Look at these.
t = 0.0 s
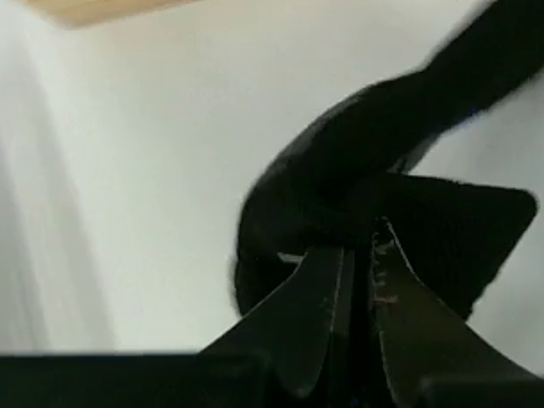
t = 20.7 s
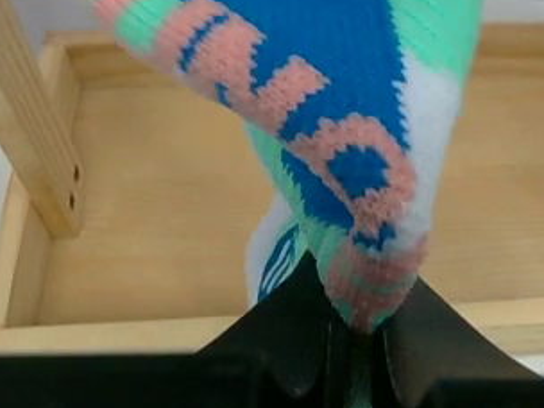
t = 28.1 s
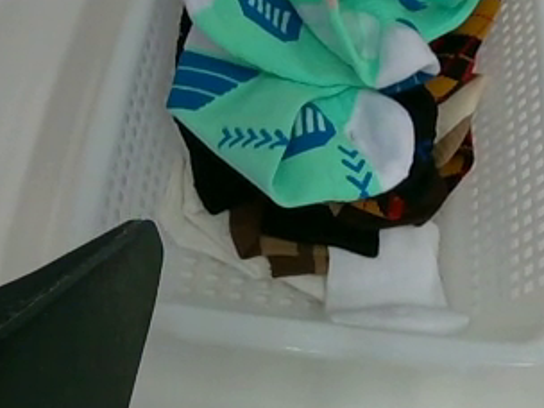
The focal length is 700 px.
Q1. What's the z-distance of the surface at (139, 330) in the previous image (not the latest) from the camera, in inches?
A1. 15.5 in

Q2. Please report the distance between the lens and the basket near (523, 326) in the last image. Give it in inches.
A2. 14.6 in

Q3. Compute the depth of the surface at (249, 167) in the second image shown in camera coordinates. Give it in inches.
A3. 19.6 in

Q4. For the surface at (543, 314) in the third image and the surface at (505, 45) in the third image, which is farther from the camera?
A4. the surface at (505, 45) in the third image

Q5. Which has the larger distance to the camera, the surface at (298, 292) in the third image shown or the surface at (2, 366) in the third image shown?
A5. the surface at (298, 292) in the third image shown

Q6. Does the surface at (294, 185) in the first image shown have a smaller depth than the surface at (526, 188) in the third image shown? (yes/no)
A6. yes

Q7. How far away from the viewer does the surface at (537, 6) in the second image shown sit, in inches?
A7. 23.0 in

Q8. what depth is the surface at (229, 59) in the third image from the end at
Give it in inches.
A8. 15.9 in

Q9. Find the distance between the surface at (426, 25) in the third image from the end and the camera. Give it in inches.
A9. 12.9 in

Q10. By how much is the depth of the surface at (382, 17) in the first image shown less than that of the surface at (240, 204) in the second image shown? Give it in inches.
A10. 5.5 in

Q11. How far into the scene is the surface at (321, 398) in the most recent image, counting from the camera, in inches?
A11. 16.9 in

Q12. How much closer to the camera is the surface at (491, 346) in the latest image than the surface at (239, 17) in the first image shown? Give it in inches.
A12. 2.7 in

